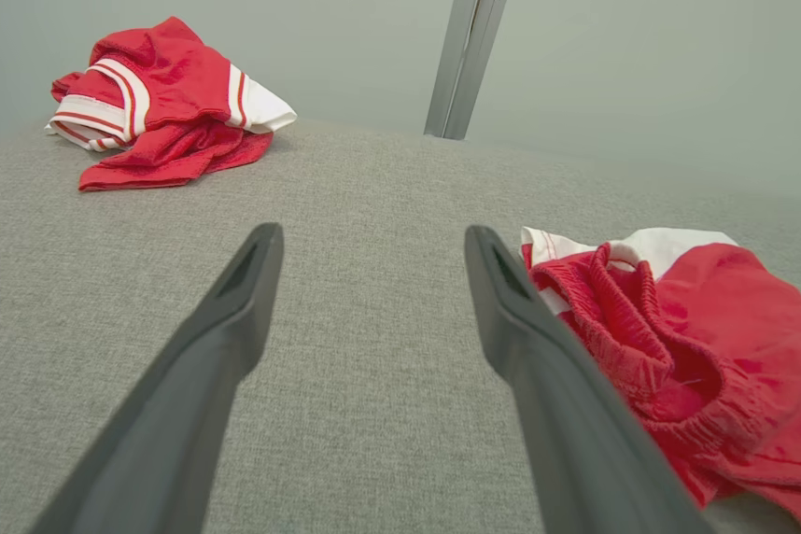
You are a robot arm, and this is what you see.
| the garment at pixel [161, 102] real width (inches) | 6.0 |
